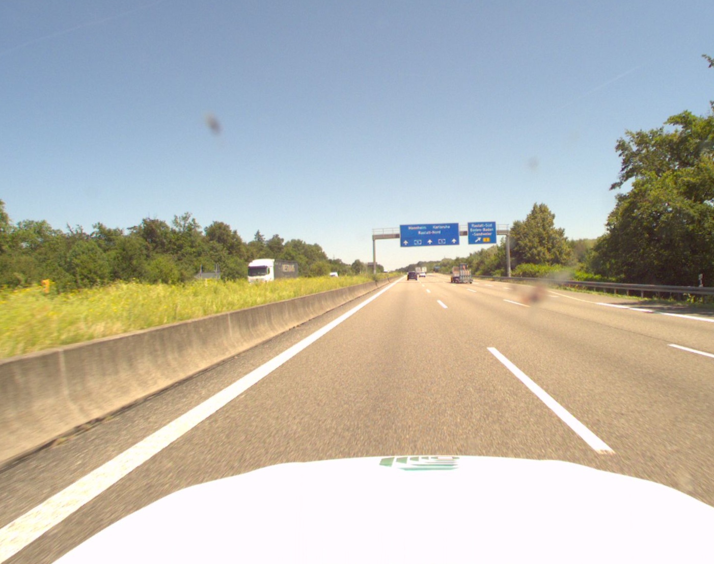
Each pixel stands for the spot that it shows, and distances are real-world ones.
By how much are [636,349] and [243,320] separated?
7860 millimetres

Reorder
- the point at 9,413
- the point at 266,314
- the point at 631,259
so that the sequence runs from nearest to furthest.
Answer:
the point at 9,413 < the point at 266,314 < the point at 631,259

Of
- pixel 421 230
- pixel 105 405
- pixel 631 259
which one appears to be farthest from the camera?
pixel 421 230

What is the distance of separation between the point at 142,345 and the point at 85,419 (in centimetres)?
147

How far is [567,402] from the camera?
17.9ft

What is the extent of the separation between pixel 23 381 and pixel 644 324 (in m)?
13.7

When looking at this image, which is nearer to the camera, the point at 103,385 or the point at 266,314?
the point at 103,385

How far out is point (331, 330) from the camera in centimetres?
1377

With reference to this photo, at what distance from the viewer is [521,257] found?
77.0 metres

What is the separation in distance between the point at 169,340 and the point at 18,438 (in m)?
2.96

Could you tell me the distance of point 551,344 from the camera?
10.0 m

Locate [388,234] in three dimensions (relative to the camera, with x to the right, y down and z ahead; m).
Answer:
(5.44, -7.31, 76.84)

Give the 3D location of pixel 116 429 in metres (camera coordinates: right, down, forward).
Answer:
(-2.32, 1.43, 5.24)

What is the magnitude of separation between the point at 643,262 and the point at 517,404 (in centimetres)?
3364

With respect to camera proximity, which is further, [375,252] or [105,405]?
[375,252]

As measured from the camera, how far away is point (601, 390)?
596 centimetres

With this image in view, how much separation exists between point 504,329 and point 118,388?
938 centimetres

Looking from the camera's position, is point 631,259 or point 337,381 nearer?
point 337,381

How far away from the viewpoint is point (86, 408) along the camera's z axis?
5397 mm

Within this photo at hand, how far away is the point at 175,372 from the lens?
7.34m

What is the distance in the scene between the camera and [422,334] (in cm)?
1224

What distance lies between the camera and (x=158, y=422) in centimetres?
535

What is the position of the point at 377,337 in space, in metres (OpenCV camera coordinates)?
(0.56, 1.31, 11.95)
